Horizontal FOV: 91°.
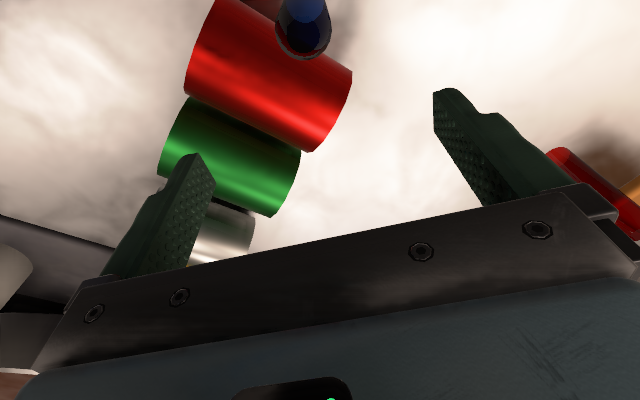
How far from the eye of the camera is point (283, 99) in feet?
0.62

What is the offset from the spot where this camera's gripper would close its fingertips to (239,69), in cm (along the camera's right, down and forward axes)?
(-4.3, -4.6, 2.7)

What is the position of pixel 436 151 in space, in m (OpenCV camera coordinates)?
(0.108, -0.045, 0.290)

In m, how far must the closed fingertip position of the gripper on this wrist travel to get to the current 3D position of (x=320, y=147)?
0.14

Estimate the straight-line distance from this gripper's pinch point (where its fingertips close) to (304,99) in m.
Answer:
0.05

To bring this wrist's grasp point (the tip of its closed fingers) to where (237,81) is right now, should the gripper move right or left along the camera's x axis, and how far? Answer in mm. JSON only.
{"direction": "left", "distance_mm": 45}

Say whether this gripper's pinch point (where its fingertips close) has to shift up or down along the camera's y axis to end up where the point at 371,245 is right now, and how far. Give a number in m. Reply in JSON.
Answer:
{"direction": "down", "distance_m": 0.037}

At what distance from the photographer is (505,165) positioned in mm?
90

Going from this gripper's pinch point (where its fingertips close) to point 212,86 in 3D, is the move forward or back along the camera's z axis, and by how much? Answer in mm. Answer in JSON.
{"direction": "forward", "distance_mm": 33}

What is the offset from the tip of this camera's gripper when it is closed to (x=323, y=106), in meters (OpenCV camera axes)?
(0.005, -0.030, 0.045)

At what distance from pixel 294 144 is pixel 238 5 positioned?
0.09 m

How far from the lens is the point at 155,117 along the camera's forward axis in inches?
10.27

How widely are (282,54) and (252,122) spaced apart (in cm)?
4.7

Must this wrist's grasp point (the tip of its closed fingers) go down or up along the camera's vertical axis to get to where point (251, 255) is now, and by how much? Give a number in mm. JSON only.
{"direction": "down", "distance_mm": 40}

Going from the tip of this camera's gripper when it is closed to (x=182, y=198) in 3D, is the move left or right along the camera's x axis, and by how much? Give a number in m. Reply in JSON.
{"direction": "left", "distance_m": 0.054}

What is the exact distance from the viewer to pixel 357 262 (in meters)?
0.06

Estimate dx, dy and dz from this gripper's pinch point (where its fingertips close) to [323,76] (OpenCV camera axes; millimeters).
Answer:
(5, -48, 43)

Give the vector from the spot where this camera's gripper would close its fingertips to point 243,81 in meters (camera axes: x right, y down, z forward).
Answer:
(-0.042, -0.040, 0.031)

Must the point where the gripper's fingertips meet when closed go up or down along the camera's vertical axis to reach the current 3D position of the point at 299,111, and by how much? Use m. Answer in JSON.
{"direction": "up", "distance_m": 0.027}

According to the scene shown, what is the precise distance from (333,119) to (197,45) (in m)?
0.09
